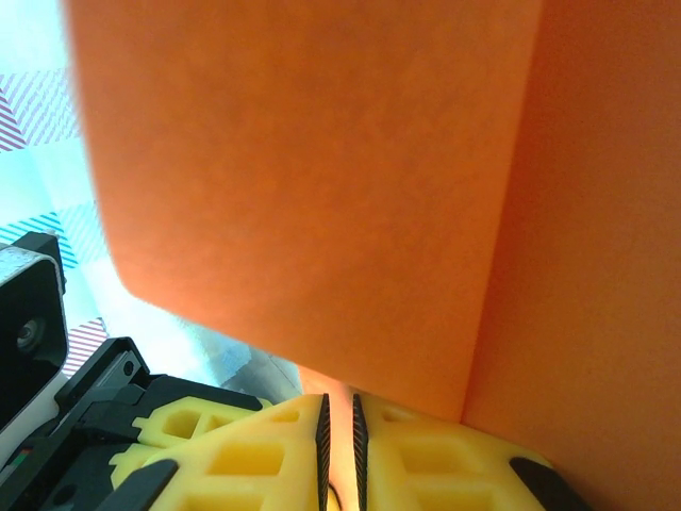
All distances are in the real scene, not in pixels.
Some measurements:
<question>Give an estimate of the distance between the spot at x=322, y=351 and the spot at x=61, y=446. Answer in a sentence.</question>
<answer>Measured point to point, the spot at x=322, y=351 and the spot at x=61, y=446 are 3.9 in apart.</answer>
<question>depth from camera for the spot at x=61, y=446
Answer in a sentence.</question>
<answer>Looking through the camera, the spot at x=61, y=446 is about 4.9 in away.</answer>
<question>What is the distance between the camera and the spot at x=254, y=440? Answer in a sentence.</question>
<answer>The depth of the spot at x=254, y=440 is 2.7 in.</answer>
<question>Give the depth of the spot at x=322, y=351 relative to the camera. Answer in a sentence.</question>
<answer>The camera sees the spot at x=322, y=351 at a depth of 3.1 in.</answer>
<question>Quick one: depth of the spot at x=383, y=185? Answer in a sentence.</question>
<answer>The distance between the lens and the spot at x=383, y=185 is 2.4 in.</answer>
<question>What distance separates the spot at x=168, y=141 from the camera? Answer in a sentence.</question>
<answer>The distance from the camera to the spot at x=168, y=141 is 2.6 in.</answer>
